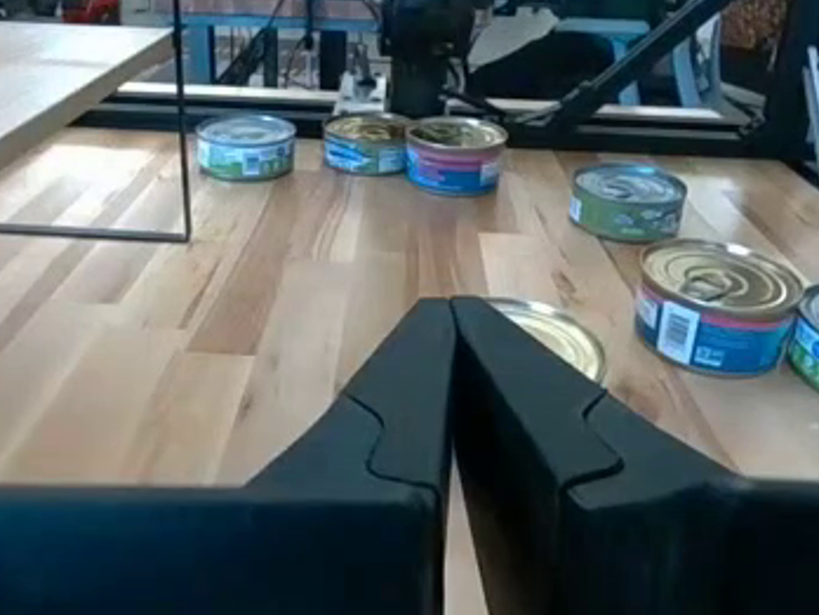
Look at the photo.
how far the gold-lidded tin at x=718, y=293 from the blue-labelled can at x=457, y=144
~291 mm
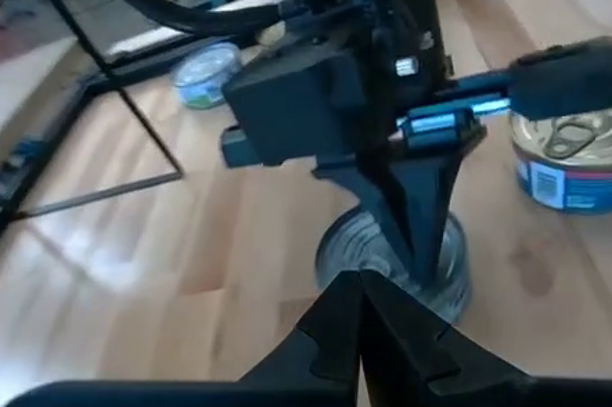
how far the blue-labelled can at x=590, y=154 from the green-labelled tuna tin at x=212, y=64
~394 mm
